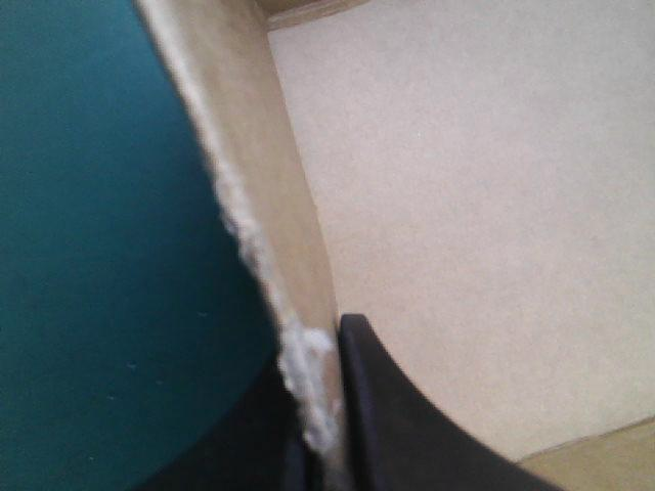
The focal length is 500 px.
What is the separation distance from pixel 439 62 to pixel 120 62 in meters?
0.096

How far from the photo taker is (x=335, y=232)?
0.522 ft

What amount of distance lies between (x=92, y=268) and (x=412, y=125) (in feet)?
0.366

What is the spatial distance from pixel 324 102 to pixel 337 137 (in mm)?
11

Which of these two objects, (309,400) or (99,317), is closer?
(309,400)

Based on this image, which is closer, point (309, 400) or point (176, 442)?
point (309, 400)

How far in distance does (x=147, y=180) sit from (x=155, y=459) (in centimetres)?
9.8

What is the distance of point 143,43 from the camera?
5.96 inches

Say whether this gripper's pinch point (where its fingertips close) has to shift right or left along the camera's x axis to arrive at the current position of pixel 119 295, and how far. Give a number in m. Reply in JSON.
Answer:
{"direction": "left", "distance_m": 0.068}

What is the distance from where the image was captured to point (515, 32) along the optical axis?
0.507 ft

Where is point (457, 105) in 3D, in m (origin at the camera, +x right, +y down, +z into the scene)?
(0.041, -0.035, 0.156)

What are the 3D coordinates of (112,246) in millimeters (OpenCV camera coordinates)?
(-68, 8, 163)

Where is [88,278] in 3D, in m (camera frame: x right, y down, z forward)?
(-0.076, 0.019, 0.164)

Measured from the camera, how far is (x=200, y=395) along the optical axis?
174mm

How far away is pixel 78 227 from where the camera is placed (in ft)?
0.529

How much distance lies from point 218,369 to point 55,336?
2.12 inches

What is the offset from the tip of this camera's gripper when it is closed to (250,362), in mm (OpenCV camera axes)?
(-27, 17, 53)

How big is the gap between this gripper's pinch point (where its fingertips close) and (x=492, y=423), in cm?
8.2

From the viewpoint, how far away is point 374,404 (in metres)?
0.079

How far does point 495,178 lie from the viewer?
16.1cm

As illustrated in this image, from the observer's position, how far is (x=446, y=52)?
0.505 feet

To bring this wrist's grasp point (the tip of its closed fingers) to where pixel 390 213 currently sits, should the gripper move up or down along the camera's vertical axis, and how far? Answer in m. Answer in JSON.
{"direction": "up", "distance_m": 0.034}

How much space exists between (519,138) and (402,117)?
0.123ft

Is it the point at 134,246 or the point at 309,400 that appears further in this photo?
the point at 134,246

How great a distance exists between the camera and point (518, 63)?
156 millimetres
